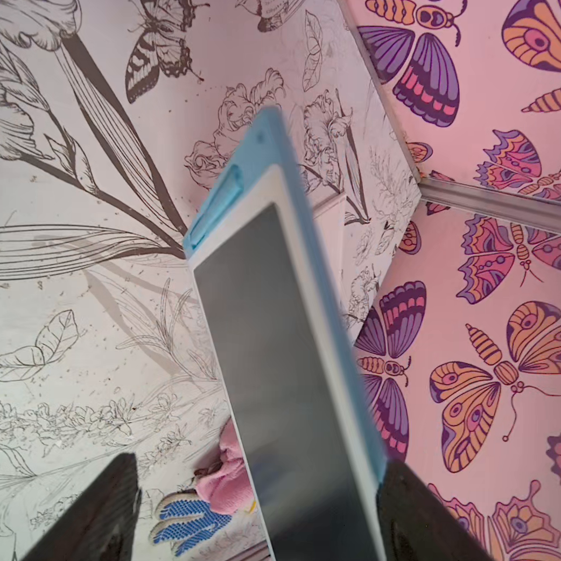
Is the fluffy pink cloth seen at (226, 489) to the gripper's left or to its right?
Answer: Left.
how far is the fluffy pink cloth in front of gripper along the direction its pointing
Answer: Around 22.5 centimeters.
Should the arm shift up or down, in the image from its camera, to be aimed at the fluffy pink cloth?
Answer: Down.
